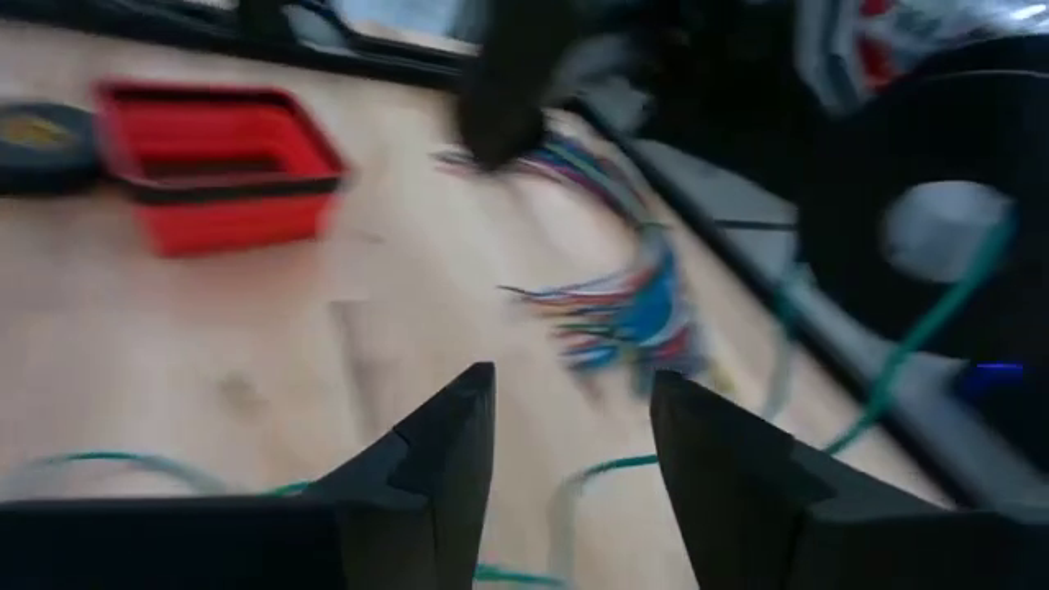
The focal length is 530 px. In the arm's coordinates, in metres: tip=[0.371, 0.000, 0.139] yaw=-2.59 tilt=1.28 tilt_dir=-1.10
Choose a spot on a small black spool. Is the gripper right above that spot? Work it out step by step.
Small black spool: at (956, 128)
Going straight down, the gripper lands: below the image
Gap right in the image ~ 0.064 m
Gap up in the image ~ 0.033 m
Image right, in the arm's axes = (cos(yaw), sin(yaw)) = (cos(-2.59), sin(-2.59)) = (-0.852, -0.524)
Image up, in the arm's axes = (-sin(yaw), cos(yaw)) = (0.524, -0.852)
Move = gap right * image right + gap up * image up = 0.064 * (-0.852, -0.524) + 0.033 * (0.524, -0.852) = (-0.037, -0.062) m
Goal = tip + move = (0.371, 0.000) + (-0.037, -0.062) = (0.334, -0.062) m
Distance to move = sqrt((-0.037)**2 + (-0.062)**2) = 0.072 m
Lined up (within 0.02 m)? 0.072 >= 0.02, so no
